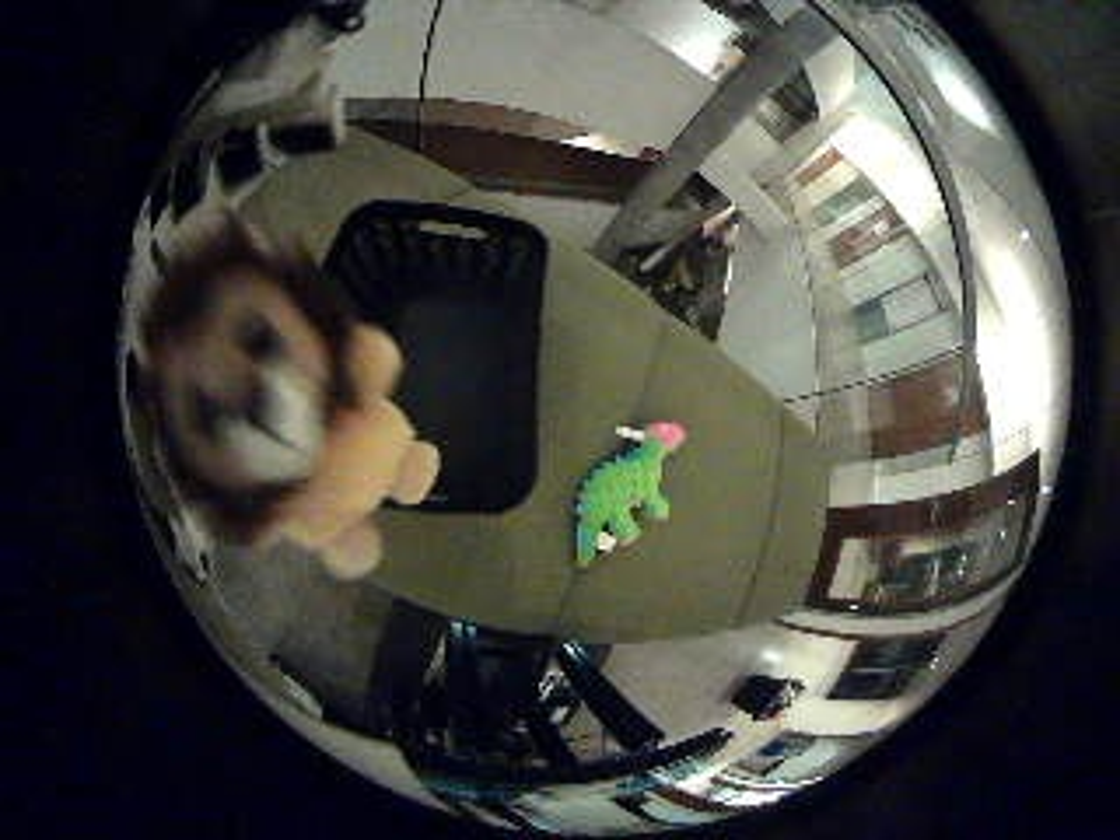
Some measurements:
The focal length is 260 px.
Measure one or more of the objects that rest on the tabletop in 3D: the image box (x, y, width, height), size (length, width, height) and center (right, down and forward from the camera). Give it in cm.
1. green dinosaur toy: [574, 424, 112, 143], [28.3, 14.5, 6.5], [11.3, 12.4, 45.7] cm

